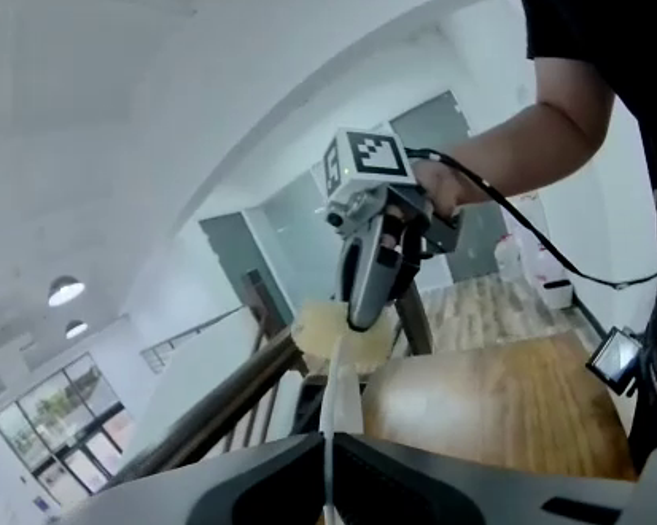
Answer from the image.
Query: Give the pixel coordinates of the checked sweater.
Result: Checked sweater not visible
